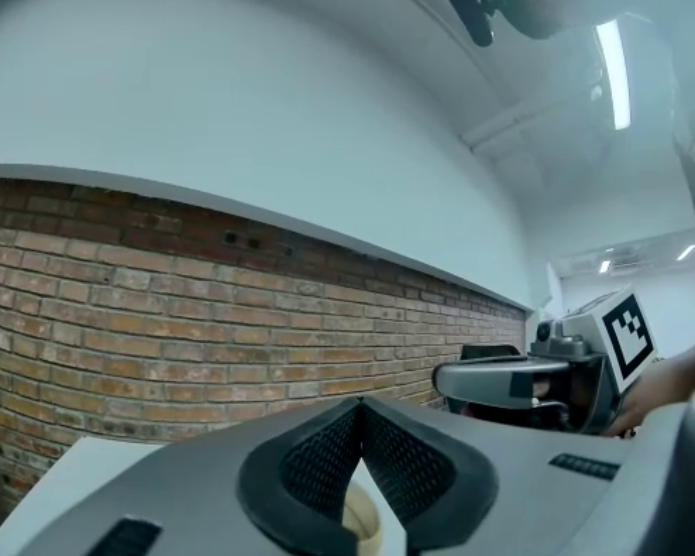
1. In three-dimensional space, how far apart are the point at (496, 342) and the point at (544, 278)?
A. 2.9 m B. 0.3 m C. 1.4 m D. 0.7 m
C
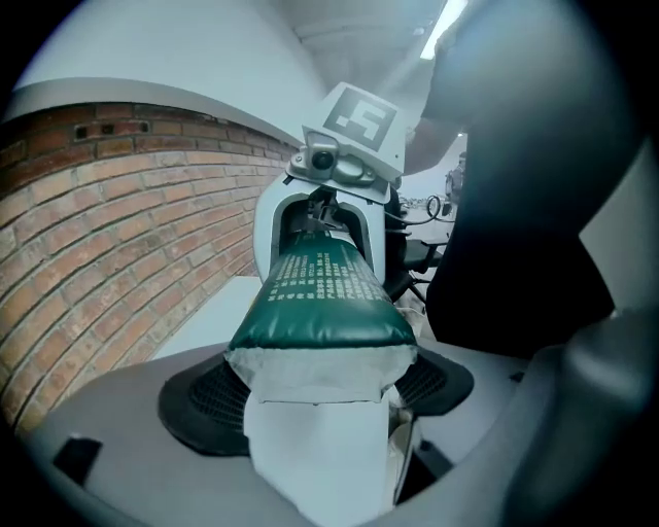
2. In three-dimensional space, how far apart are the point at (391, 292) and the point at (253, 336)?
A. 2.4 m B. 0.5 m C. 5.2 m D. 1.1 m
D
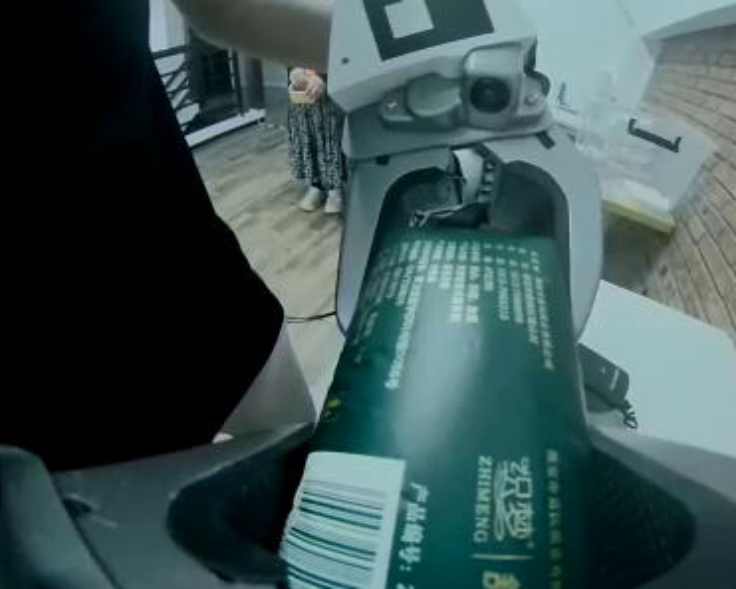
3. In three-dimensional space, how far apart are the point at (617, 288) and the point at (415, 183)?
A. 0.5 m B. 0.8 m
A
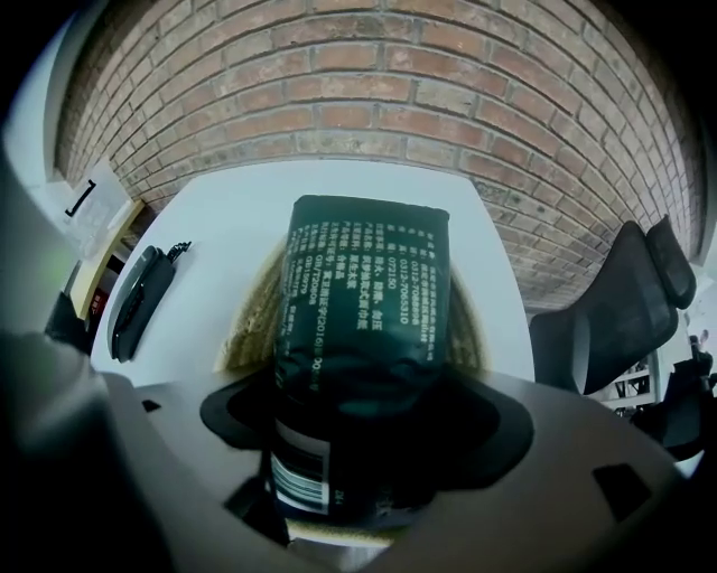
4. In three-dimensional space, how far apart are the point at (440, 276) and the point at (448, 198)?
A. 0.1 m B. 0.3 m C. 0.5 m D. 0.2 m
B
